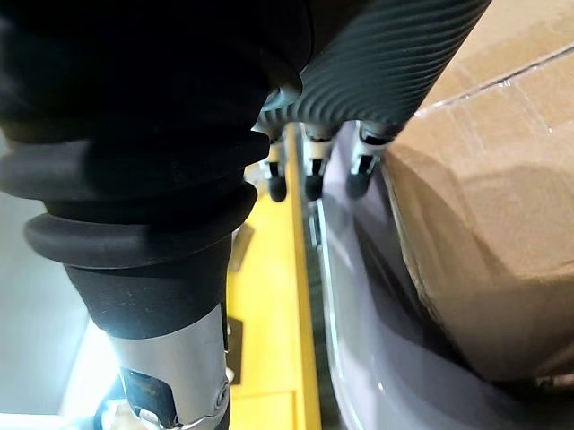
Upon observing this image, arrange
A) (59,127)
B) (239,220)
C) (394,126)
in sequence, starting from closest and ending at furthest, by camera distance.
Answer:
(59,127) < (239,220) < (394,126)

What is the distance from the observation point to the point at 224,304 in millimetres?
81

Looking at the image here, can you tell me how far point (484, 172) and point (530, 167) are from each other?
0.78 inches

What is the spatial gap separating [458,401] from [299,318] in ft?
1.440

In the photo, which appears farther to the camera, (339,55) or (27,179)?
(339,55)

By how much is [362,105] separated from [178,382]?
3.88 inches

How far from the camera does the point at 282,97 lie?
0.222ft

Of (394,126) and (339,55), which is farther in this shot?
(394,126)

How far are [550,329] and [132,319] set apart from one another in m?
0.166

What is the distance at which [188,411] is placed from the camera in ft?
0.248

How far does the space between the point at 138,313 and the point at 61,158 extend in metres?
0.036

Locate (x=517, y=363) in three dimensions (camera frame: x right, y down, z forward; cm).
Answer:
(12.2, 7.0, 14.1)

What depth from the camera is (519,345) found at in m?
0.131

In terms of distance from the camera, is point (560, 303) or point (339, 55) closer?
point (339, 55)

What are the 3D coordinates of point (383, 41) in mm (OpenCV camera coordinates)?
(24, -45, 65)

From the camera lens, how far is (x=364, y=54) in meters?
0.069

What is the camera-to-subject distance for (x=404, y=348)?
12.4 cm

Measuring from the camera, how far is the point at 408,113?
9.6 cm

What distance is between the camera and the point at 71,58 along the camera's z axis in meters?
0.037

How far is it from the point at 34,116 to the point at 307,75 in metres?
0.061

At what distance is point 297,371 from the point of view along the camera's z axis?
47.1 centimetres

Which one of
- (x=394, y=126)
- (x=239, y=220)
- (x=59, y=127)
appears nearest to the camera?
(x=59, y=127)

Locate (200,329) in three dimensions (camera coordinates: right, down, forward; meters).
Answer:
(-0.021, 0.026, 0.069)
